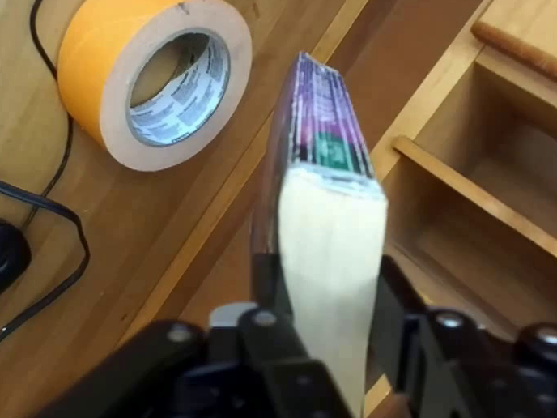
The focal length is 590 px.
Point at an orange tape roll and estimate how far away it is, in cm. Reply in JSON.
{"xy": [121, 44], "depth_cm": 32.2}
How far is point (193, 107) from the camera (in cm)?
41.0
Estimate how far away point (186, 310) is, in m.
0.61
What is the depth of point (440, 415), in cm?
11.1
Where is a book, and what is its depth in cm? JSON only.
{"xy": [332, 230], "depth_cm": 16.5}
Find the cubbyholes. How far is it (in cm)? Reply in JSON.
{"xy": [534, 233], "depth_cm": 33.1}
